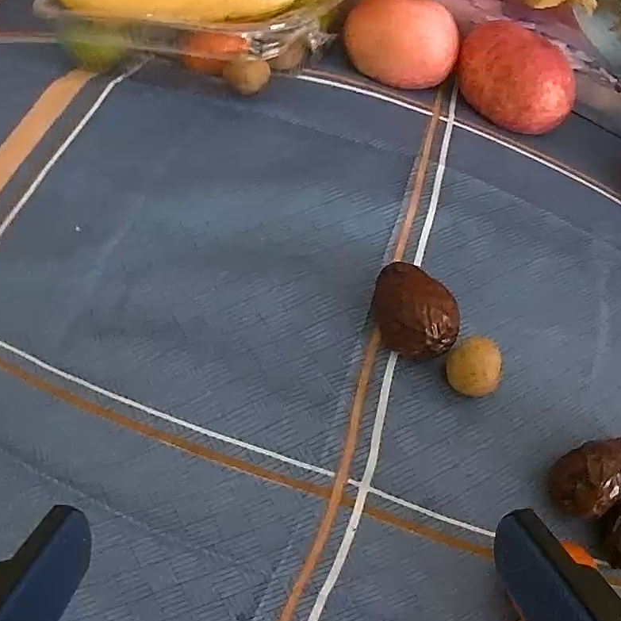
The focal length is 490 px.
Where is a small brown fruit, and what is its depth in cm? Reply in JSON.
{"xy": [471, 368], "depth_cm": 18.1}
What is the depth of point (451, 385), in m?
0.19
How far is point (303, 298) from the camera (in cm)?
20.6
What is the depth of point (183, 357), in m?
0.19
